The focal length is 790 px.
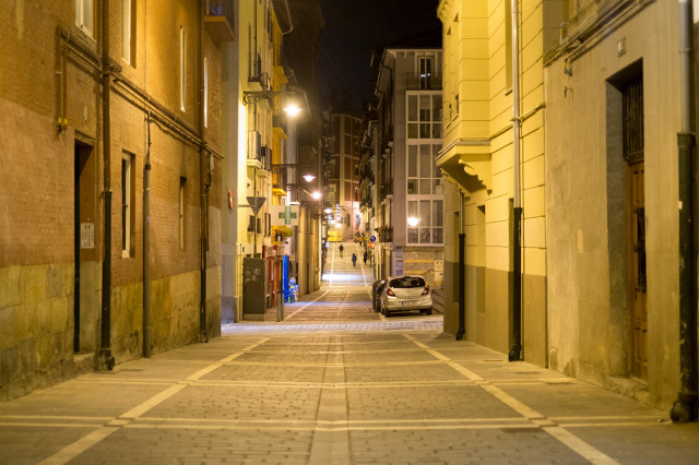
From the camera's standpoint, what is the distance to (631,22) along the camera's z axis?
8727mm

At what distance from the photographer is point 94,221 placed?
37.4 feet

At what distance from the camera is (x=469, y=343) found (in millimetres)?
18312

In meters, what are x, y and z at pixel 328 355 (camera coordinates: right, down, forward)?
(-0.40, 2.33, 14.92)

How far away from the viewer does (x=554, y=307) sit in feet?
39.2

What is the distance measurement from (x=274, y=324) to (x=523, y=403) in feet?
66.4

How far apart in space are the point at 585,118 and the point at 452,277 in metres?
11.4

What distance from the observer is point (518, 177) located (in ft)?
45.2

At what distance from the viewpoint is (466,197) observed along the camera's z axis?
19.2 meters

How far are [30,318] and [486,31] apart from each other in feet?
39.0

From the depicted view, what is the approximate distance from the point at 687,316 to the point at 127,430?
16.9ft

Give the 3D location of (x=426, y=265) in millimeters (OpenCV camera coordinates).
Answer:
(4815, 2083, 49188)

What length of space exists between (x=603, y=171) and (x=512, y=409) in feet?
11.0

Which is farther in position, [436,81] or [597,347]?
[436,81]

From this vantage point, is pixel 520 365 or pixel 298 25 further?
pixel 298 25

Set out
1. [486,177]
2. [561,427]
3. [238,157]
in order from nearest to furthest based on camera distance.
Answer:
[561,427] < [486,177] < [238,157]

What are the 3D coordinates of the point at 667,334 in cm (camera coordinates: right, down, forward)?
(311, 100, 767)

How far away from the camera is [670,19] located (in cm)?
767

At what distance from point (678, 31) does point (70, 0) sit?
7421mm

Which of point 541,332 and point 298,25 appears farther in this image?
point 298,25

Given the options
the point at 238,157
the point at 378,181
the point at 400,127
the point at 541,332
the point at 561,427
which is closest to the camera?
the point at 561,427

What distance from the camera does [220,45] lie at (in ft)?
74.2

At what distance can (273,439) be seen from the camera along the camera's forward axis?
22.2ft
